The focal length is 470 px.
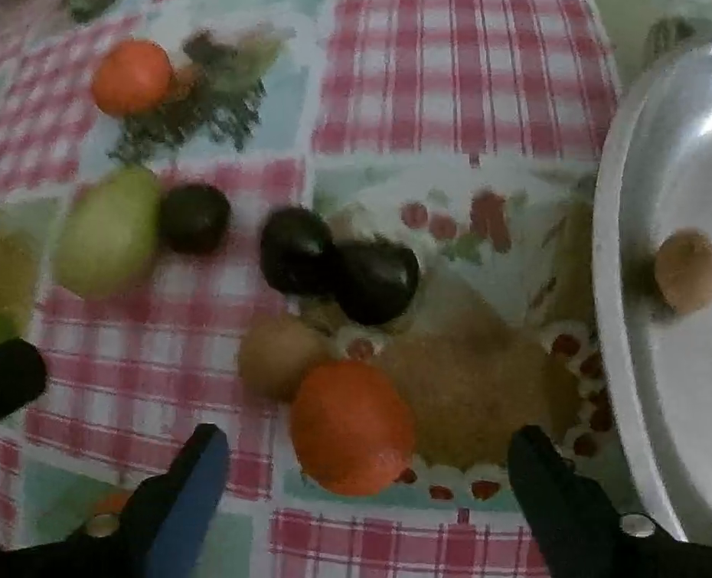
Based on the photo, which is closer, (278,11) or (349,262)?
(349,262)

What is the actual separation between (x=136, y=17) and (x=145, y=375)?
0.22 meters

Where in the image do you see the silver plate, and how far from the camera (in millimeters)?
[619, 211], 113 millimeters

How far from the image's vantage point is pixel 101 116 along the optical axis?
208mm

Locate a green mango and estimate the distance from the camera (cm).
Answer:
(107, 232), 14.4 cm

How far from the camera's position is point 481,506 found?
128 mm

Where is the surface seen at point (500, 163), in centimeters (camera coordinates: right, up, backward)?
(5.1, 4.5, -15.8)

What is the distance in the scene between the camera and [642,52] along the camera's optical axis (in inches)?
6.38

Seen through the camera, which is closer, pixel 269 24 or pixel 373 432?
pixel 373 432

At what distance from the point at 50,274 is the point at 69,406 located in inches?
2.50

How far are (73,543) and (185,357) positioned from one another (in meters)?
0.10

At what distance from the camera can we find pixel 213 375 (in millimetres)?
155

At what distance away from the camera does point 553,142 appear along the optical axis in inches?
6.19

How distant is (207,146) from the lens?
7.27 inches

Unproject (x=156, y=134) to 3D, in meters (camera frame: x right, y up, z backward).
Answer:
(-0.092, 0.072, -0.194)

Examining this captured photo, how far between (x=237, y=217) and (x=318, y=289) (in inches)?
1.90

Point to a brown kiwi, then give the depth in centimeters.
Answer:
[282, 356], 13.1 centimeters

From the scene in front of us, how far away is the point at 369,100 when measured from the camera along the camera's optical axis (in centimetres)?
17.6

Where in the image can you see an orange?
(354, 429)

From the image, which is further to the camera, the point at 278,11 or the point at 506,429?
the point at 278,11
